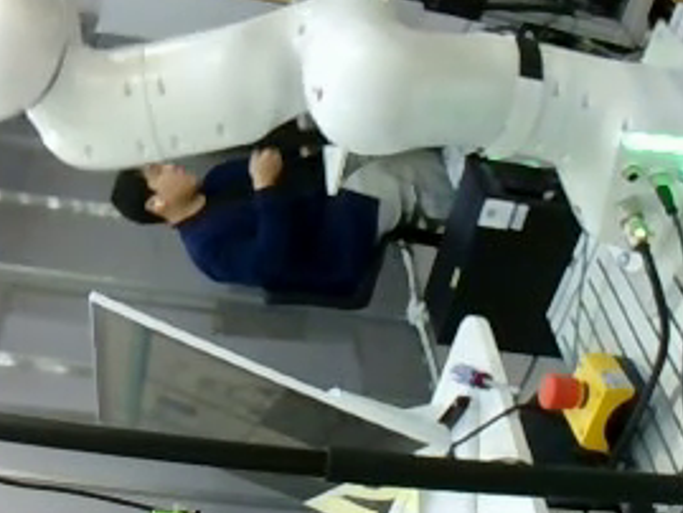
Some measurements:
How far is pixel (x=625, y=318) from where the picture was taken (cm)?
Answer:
96.8
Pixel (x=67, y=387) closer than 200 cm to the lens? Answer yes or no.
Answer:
No.
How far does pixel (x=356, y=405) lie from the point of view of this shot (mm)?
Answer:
874
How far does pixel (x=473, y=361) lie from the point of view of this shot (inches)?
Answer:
44.2
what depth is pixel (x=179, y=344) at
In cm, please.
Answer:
84.5
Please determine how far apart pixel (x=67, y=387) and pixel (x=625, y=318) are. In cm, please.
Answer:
312.4
